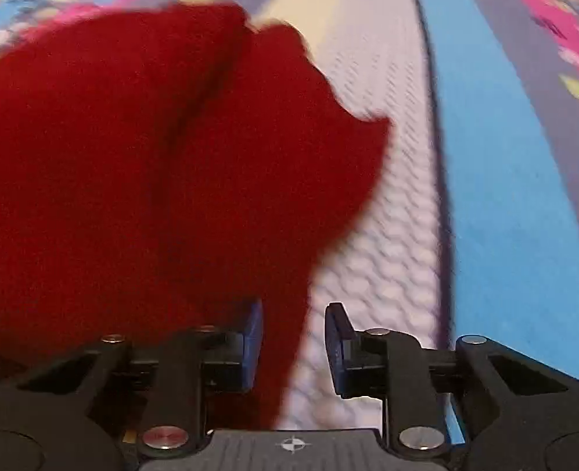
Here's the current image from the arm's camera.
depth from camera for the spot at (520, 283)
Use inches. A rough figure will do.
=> Around 9in.
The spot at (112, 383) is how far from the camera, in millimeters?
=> Around 74mm.
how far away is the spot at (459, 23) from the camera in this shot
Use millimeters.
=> Around 502mm.
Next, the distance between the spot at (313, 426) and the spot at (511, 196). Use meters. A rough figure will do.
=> Around 0.21m.
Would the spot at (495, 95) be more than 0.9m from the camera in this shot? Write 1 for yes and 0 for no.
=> 0
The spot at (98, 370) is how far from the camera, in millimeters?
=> Around 75mm.
